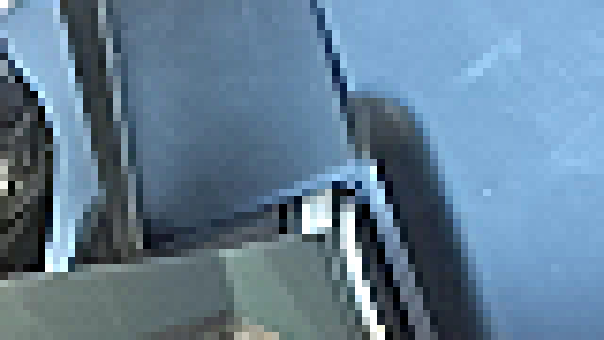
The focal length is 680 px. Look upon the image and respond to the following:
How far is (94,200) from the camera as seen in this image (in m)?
0.484

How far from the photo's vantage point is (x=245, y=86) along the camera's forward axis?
18.93 inches

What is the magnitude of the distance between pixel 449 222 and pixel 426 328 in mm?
64

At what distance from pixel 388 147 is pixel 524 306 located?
0.385ft

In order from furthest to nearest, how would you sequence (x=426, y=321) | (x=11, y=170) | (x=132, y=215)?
1. (x=132, y=215)
2. (x=426, y=321)
3. (x=11, y=170)

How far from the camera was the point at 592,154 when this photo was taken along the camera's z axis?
368 mm

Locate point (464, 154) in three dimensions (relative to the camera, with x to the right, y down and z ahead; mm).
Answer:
(91, -8, 390)

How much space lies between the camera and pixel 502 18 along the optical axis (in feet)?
1.316

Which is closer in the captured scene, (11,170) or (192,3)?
(11,170)

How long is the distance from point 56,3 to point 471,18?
12.50 inches

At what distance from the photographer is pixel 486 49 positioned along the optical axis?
15.75 inches

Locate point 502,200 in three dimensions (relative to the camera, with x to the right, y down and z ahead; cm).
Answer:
(10.9, 1.7, 37.7)

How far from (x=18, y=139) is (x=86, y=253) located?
8.00 inches

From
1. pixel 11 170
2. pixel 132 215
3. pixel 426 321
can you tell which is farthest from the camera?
pixel 132 215

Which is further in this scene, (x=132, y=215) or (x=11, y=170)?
(x=132, y=215)

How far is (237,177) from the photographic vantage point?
0.470 meters

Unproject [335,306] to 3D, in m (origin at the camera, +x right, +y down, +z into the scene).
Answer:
(0.015, 0.063, 0.309)

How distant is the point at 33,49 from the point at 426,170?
322 mm

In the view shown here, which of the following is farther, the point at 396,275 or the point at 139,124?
the point at 139,124

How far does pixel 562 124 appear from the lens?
0.376 meters

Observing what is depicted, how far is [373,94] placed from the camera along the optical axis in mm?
420

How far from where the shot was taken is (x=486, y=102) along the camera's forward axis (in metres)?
0.393

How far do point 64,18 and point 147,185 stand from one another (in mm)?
147
